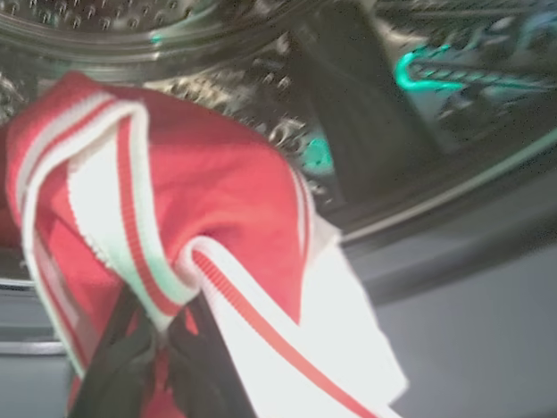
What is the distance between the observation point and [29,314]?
18.4 cm

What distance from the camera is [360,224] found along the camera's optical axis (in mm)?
200

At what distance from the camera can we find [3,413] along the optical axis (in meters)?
0.149

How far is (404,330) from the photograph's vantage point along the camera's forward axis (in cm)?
17.5

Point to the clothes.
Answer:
(221, 183)

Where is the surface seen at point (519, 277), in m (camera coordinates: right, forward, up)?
(0.075, 0.158, -0.022)

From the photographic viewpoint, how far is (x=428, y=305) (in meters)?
0.172

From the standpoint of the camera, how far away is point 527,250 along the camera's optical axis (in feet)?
0.518

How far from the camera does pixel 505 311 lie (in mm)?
159

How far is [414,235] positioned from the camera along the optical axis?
18.5 cm

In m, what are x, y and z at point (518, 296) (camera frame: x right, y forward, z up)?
(0.074, 0.157, -0.028)
